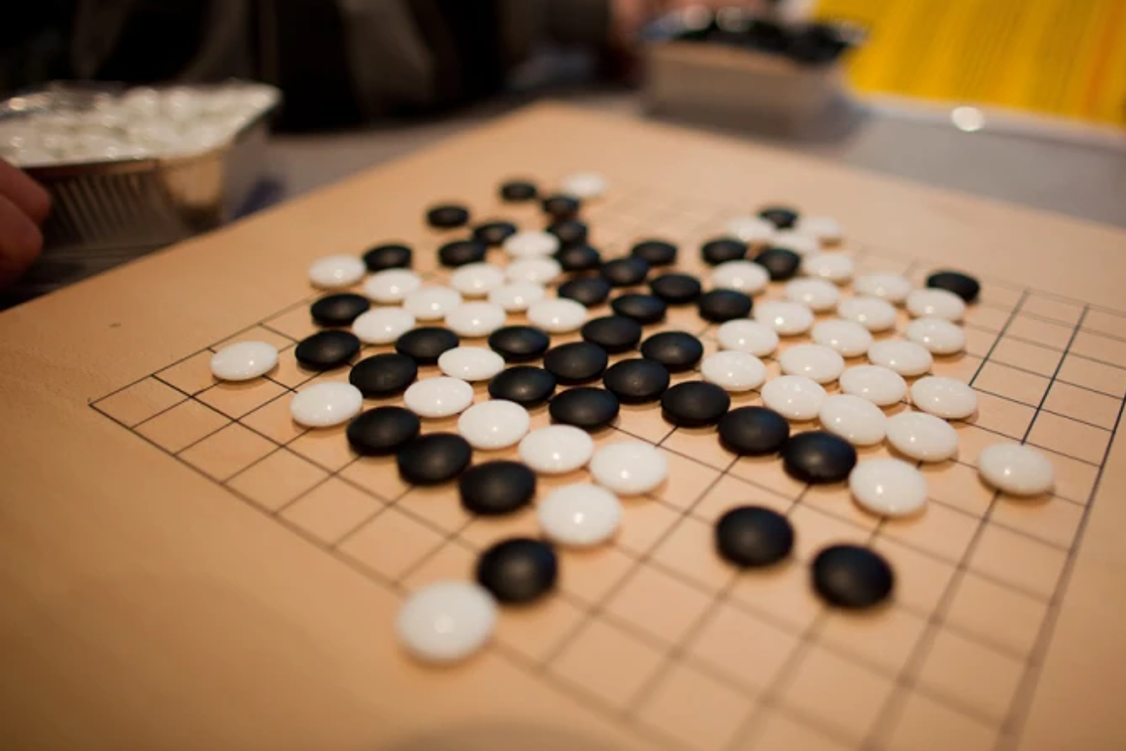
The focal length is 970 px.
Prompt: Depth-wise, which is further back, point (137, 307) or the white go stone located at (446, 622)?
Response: Looks like point (137, 307).

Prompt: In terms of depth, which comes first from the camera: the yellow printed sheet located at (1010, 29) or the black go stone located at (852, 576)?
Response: The nearer one is the black go stone.

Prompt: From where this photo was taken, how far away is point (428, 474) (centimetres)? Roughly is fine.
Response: 26cm from the camera.

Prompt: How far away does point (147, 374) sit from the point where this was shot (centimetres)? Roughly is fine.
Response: Somewhere near 30cm.

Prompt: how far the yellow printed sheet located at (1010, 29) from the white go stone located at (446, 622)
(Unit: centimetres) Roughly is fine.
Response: ~49cm

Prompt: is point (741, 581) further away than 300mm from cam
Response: no

